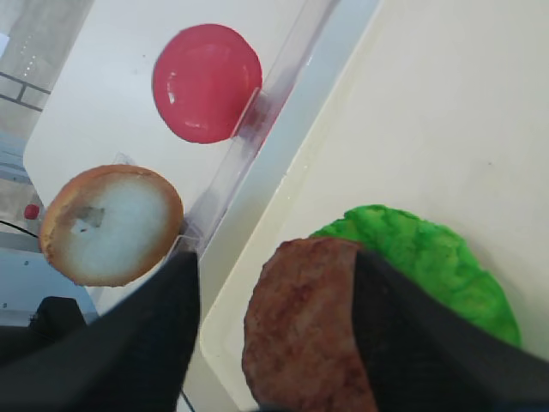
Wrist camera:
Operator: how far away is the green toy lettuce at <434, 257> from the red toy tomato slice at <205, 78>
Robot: 181 millimeters.
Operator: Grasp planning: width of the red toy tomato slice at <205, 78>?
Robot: 66 millimeters.
